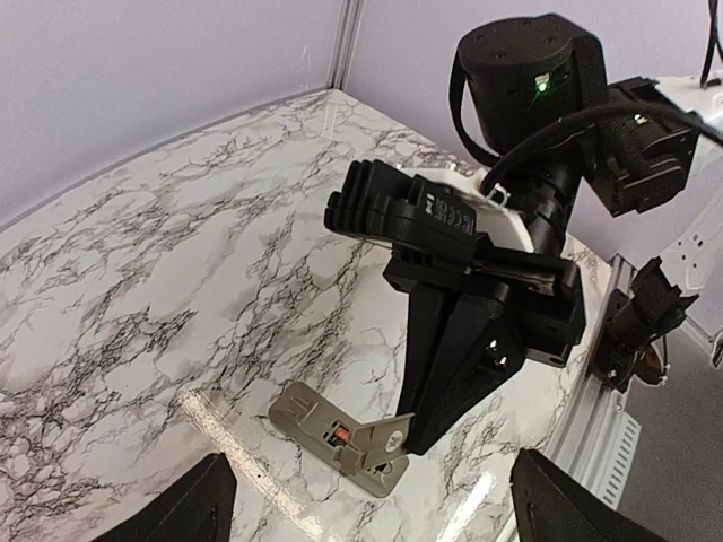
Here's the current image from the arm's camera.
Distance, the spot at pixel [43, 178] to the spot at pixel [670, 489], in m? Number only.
0.999
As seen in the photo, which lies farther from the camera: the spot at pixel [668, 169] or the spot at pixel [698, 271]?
spot at pixel [698, 271]
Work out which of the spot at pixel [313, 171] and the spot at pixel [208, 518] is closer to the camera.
spot at pixel [208, 518]
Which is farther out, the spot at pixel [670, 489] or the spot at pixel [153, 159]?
spot at pixel [153, 159]
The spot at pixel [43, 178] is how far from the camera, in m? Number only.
0.424
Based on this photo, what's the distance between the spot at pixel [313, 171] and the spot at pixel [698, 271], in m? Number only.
0.555
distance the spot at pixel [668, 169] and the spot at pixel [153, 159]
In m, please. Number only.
0.642
